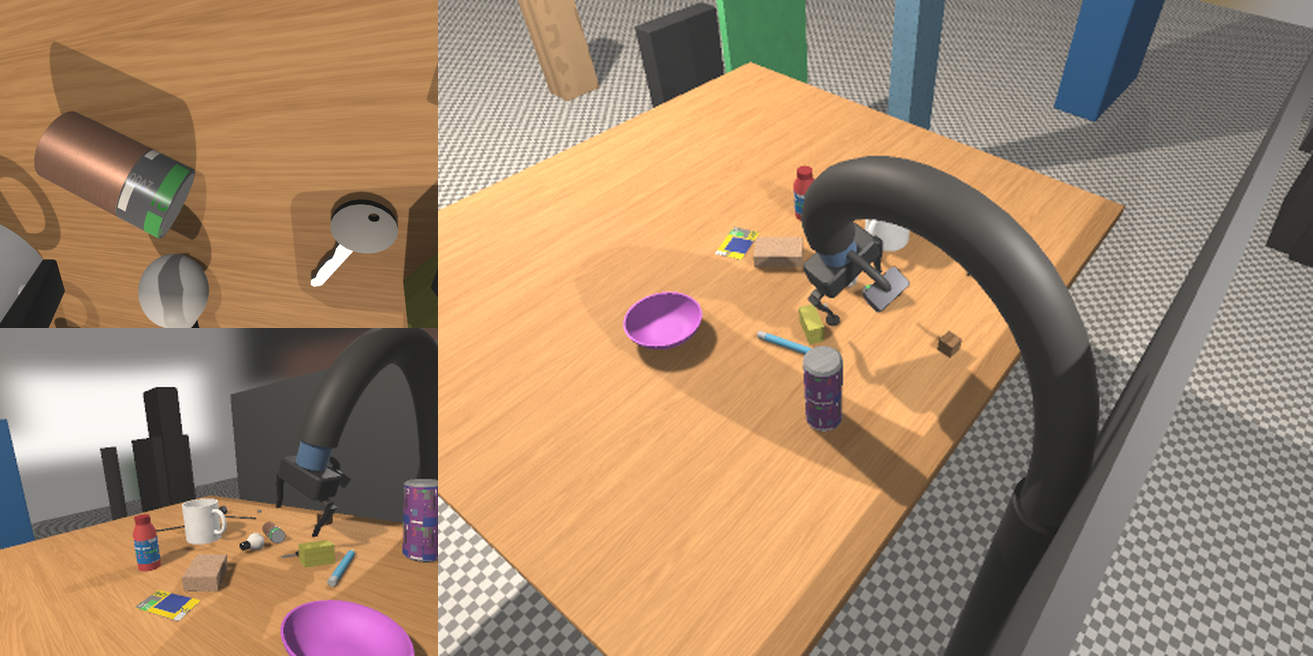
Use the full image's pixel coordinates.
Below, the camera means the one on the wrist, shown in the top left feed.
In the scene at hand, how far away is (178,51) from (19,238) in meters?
0.184

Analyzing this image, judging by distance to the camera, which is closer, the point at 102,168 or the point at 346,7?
the point at 346,7

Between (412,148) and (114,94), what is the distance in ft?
0.391

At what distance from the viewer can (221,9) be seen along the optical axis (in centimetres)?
12.6

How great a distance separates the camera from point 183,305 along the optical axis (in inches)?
6.60

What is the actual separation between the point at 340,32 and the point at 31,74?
0.449 feet

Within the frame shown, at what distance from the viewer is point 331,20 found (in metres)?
0.117

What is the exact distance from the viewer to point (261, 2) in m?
0.121

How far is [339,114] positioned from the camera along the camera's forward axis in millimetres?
132

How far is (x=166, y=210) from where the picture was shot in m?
0.139

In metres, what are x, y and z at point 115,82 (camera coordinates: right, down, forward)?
(-0.045, -0.035, 0.155)

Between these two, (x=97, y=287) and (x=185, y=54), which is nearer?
(x=185, y=54)

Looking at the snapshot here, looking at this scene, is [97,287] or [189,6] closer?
[189,6]

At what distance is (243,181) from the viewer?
0.159 meters

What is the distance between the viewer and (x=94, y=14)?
0.468 ft

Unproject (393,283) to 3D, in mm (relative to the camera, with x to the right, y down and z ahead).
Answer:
(74, 51, 160)

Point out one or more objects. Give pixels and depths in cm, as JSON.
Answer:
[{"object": "bulb", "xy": [174, 292], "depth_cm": 16.7}, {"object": "key", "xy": [357, 233], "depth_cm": 14.9}, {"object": "battery", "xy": [113, 172], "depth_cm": 14.2}]

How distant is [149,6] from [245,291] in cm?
14.5
